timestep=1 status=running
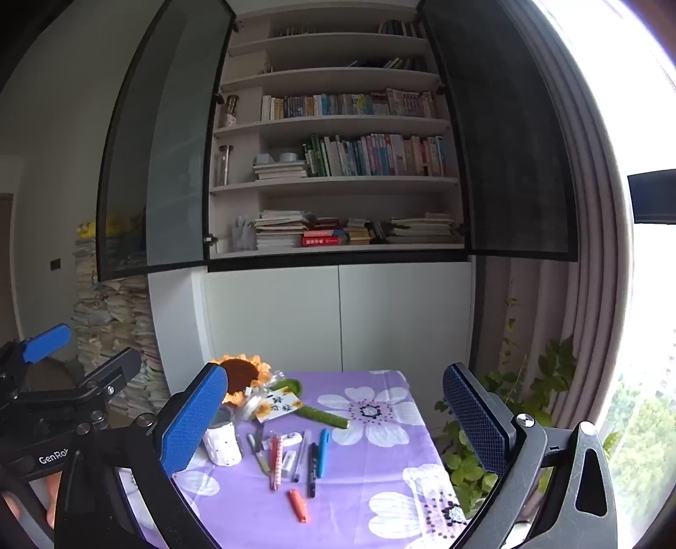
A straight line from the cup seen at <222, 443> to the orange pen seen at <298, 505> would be 6.5 in long.
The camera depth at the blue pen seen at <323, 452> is 16.2 in.
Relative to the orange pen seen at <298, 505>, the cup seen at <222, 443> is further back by 2.9 in.
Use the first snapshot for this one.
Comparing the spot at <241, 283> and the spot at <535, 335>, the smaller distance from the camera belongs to the spot at <535, 335>.
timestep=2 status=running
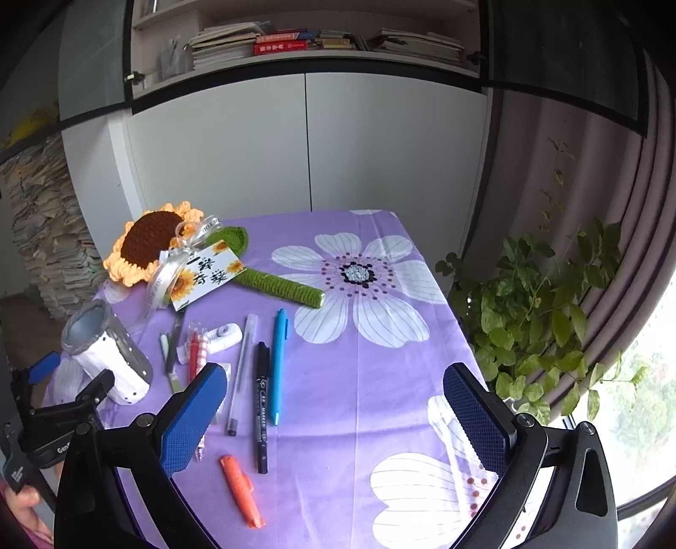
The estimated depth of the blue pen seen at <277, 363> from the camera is 9.7 in.
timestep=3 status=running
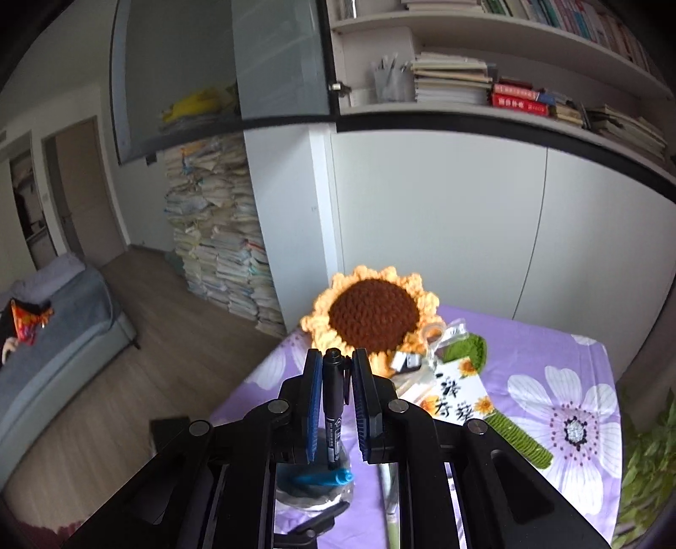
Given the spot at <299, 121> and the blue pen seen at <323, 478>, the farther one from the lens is the spot at <299, 121>.
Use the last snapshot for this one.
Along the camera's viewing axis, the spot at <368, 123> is 21.2 in out.
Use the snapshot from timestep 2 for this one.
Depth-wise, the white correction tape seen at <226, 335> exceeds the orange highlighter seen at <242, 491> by 4.5 in.
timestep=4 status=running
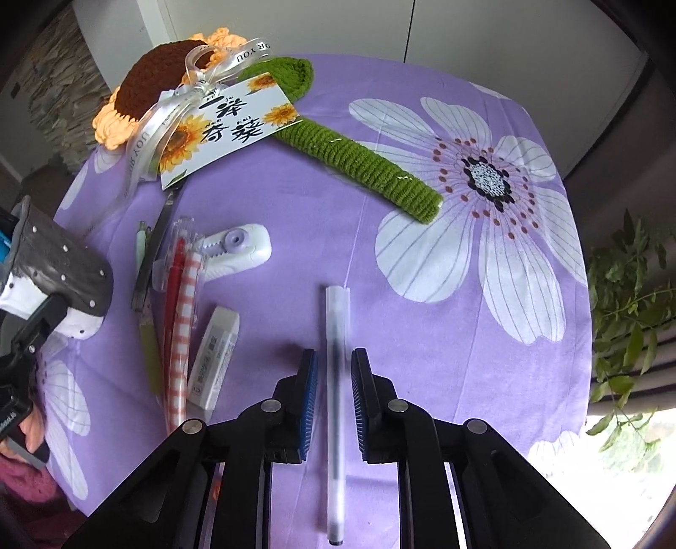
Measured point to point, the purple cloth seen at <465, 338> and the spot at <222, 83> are 11.2 in apart.
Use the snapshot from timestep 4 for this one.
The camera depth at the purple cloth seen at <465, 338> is 5.4 in.
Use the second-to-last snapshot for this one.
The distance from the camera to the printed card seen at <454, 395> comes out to 10.7 in.
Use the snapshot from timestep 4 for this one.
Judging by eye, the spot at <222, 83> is 6.6 in from the camera.
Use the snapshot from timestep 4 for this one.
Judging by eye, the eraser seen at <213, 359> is 4.8 in from the camera.
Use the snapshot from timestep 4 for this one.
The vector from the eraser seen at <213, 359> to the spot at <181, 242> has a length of 2.7 in.
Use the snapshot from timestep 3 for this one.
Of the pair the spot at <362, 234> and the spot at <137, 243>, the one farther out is the spot at <137, 243>.
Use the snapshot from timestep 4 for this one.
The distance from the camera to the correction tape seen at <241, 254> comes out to 5.3 in.
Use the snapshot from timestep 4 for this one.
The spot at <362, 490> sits 4.3 in from the camera.
